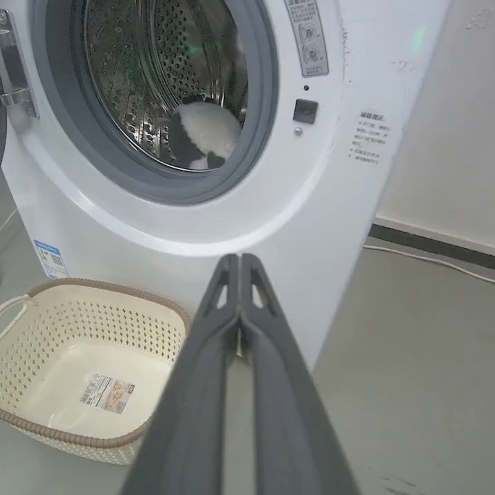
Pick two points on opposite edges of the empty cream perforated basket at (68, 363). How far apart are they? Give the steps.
Real size: about 25.6 cm
Edge pixels: (37, 440), (103, 282)
Size in pixels = sqrt((103 - 37)^2 + (440 - 282)^2) = 171 px
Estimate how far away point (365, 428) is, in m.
0.561
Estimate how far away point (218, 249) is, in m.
0.487
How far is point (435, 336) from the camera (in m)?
0.712
